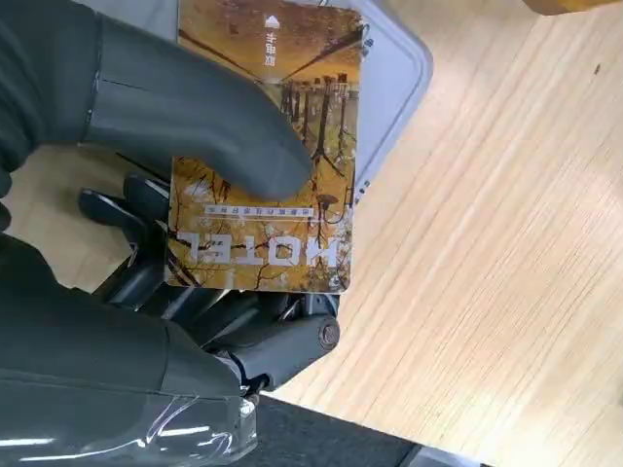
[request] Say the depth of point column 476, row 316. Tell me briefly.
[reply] Somewhere near 21.6cm.
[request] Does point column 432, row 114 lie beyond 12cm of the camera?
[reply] yep
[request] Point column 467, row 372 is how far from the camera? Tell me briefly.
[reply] Somewhere near 22.6cm.
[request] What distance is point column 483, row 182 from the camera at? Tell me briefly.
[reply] 19.0cm from the camera.
